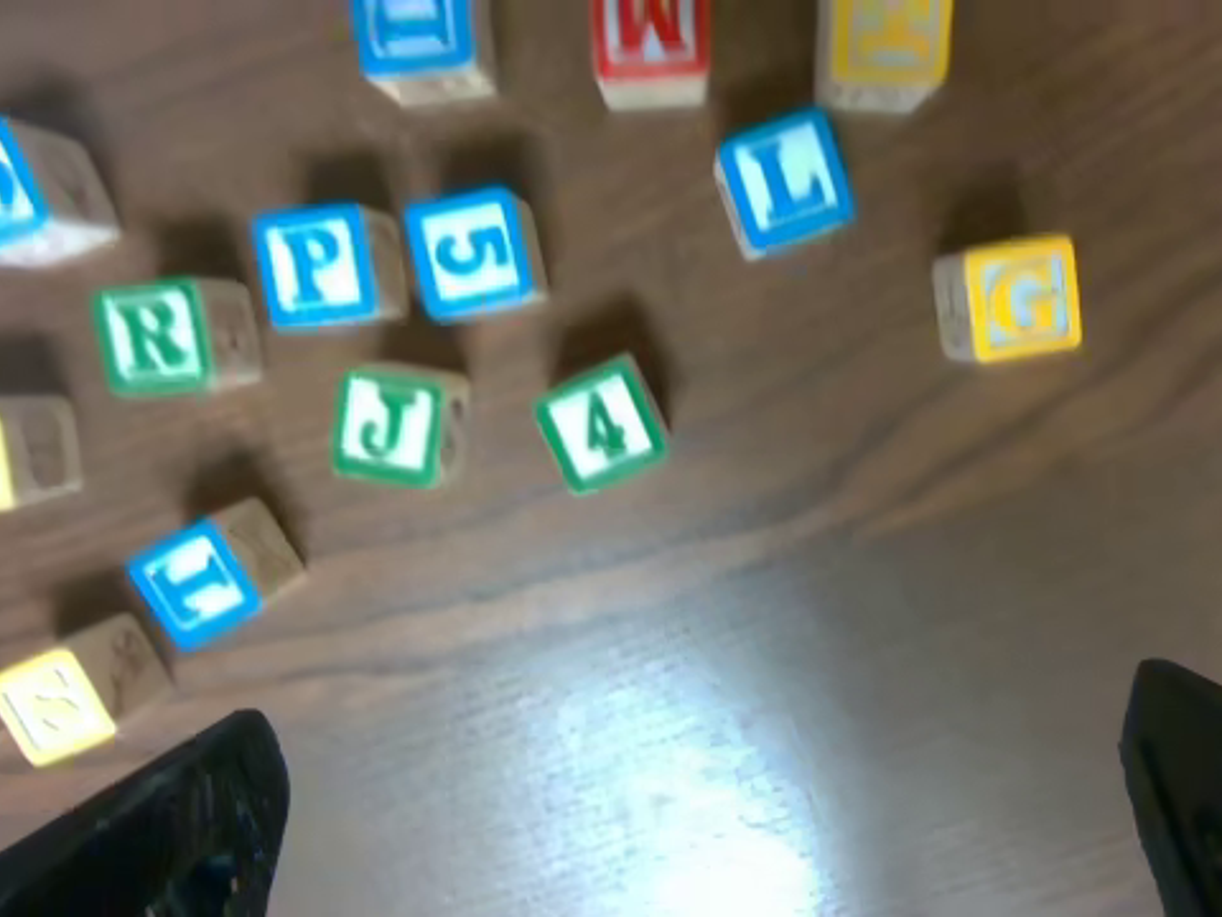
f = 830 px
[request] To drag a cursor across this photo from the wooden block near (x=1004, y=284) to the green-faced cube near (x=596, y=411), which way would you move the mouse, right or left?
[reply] left
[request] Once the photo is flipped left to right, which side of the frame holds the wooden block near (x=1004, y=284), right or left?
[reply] left
